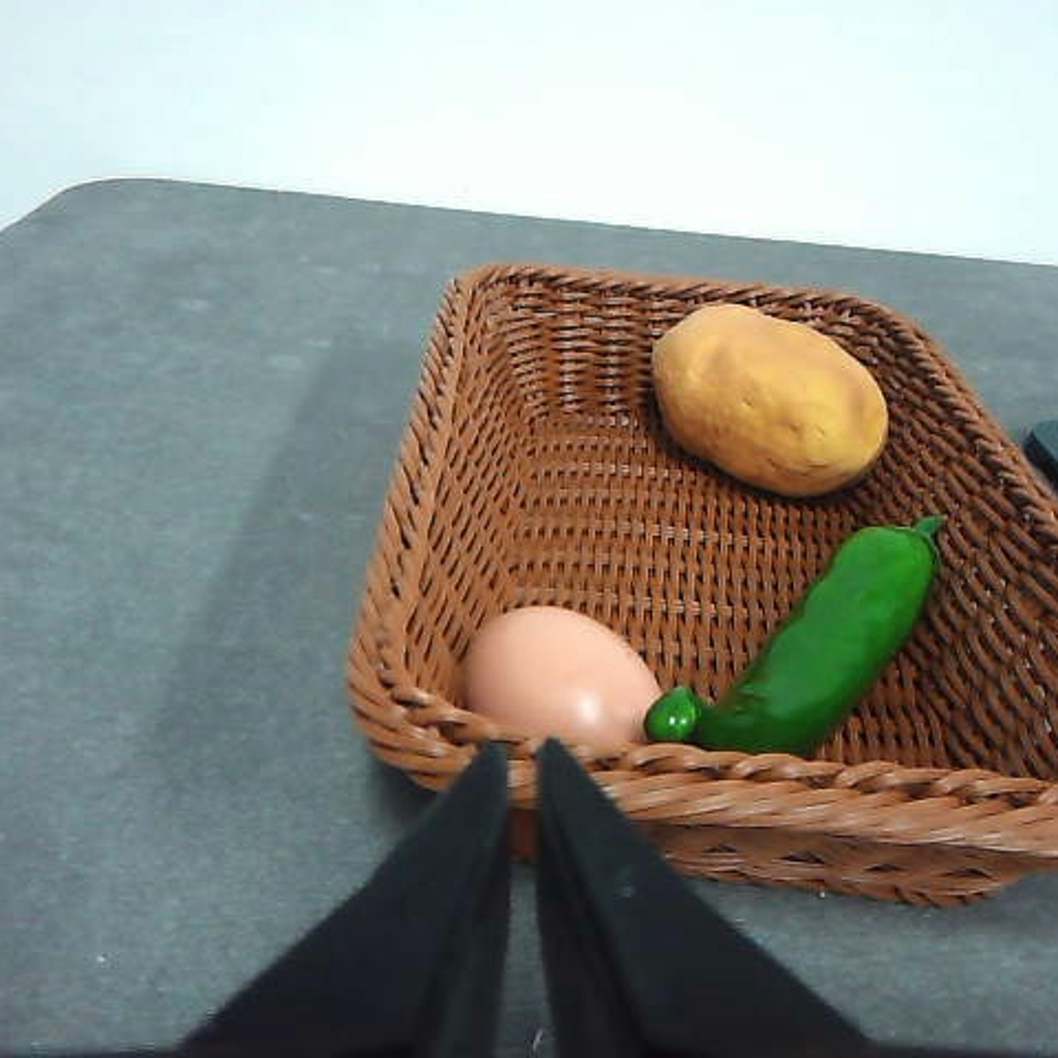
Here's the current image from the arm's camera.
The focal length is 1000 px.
Query: Does the potato near (770,400) measure less than 4.7 inches from side to side?
(A) Yes (B) No
Result: (A)
Query: Hey, which is nearer the camera, the potato near (770,400) or the green pepper near (823,644)?
(A) the potato (B) the green pepper
Result: (B)
Query: How long is it, the potato near (770,400)?
(A) 3.8 inches (B) 7.7 inches
Result: (A)
Query: The egg near (558,677) vs the wicker basket near (463,474), which is nearer the lens?
(A) the egg (B) the wicker basket
Result: (A)
